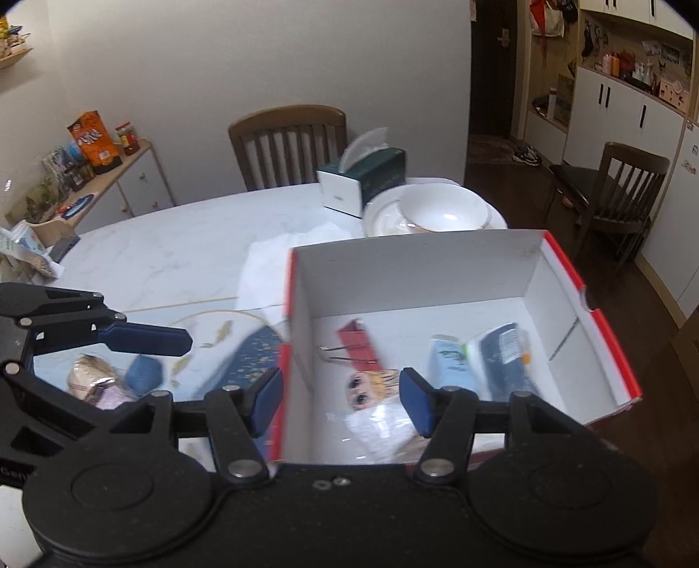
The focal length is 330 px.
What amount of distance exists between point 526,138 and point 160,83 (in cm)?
287.2

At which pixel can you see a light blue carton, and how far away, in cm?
[450, 363], 27.3 cm

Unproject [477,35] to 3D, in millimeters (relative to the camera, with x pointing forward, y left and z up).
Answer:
(1862, -1121, 2194)

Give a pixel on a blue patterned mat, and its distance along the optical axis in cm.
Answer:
[249, 354], 36.6 cm

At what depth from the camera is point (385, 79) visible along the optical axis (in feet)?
3.227

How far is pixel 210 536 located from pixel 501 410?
8.3cm

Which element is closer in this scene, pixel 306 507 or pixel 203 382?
pixel 306 507

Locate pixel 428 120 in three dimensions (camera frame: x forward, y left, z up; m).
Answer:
(1.108, -0.336, 0.697)

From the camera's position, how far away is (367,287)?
14.03 inches

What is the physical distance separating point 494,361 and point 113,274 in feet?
2.082

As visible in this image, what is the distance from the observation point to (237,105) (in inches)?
39.95

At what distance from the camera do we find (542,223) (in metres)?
1.545

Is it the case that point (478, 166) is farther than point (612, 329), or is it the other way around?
point (478, 166)

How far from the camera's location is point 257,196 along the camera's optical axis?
2.028ft

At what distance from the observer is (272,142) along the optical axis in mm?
1135

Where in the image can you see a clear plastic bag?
[380,426]

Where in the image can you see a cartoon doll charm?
[369, 387]

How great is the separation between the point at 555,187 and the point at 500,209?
488 mm

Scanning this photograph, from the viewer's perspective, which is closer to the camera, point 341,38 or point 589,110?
point 341,38

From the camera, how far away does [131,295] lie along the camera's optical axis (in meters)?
0.462

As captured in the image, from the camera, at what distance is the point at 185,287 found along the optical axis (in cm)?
46.0

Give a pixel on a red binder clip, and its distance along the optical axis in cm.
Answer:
[356,339], 30.6 cm

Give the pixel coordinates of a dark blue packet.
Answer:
[503,354]
